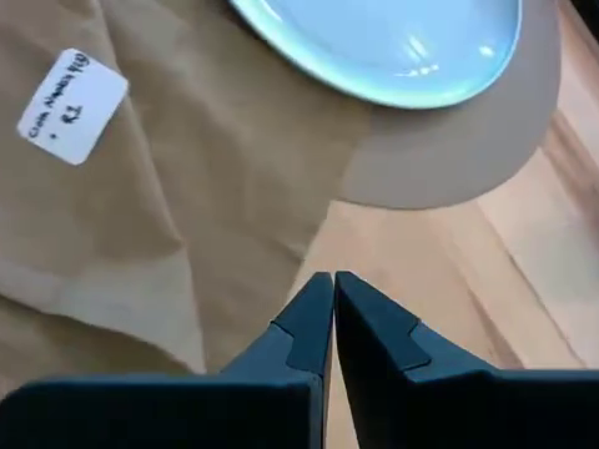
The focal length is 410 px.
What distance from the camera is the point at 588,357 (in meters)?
0.297

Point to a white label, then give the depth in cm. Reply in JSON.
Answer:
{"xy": [71, 106], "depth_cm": 21.1}

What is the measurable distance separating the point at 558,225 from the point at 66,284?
340 mm

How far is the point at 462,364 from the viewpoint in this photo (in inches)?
2.35

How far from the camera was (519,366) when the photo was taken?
274 mm

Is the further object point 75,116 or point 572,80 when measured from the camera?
point 572,80

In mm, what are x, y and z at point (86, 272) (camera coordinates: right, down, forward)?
(-103, 23, 198)

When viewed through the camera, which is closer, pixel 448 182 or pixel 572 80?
pixel 448 182

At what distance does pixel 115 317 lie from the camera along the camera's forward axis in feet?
0.650

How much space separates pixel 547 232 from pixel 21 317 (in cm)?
34.4

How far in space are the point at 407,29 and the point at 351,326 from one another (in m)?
0.279

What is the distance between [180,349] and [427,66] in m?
0.250

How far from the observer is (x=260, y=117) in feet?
0.808

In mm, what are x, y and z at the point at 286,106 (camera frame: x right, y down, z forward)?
(-8, -74, 254)

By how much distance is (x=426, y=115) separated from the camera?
0.956 feet

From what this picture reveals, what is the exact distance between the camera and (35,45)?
212 millimetres

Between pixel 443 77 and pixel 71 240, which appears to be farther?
pixel 443 77

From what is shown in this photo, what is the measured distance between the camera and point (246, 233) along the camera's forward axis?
22.9 cm
